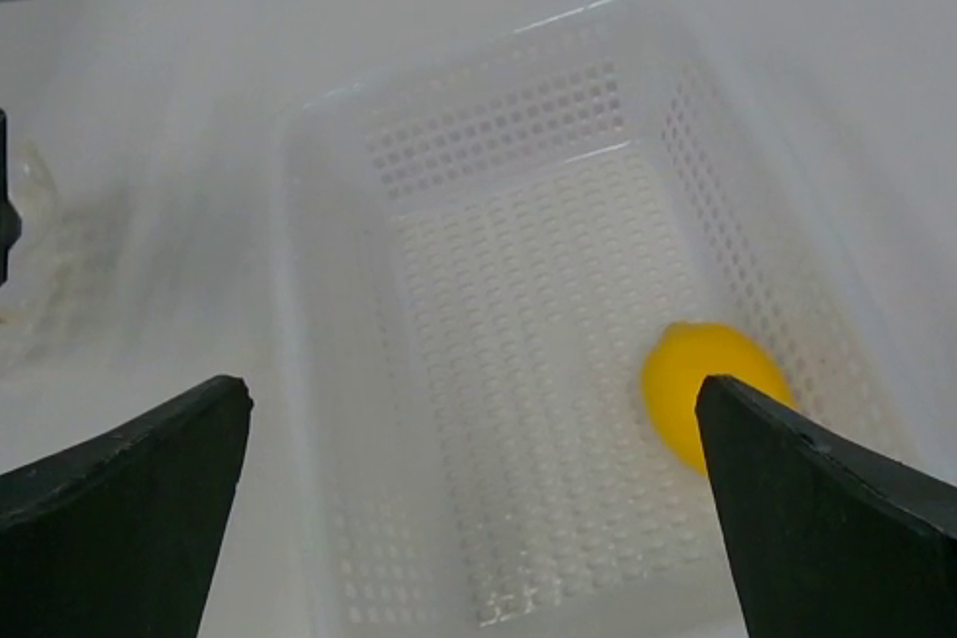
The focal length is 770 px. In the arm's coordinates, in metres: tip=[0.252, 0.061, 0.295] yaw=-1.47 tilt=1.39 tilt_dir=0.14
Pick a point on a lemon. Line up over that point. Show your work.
Lemon: at (691, 351)
Where the gripper would land: (596, 589)
Error right in the picture ≈ 0.060 m
Error up in the picture ≈ 0.107 m
Picture right, in the arm's axes = (cos(yaw), sin(yaw)) = (cos(-1.47), sin(-1.47)) = (0.101, -0.995)
Picture up, in the arm's axes = (-sin(yaw), cos(yaw)) = (0.995, 0.101)
Move = error right * picture right + error up * picture up = 0.060 * (0.101, -0.995) + 0.107 * (0.995, 0.101) = (0.113, -0.049) m
Goal = tip + move = (0.252, 0.061) + (0.113, -0.049) = (0.365, 0.012) m
Length of the move = sqrt(0.113^2 + (-0.049)^2) = 0.123 m
Lined up before moving (within 0.02 m)? 0.123 >= 0.02, so no
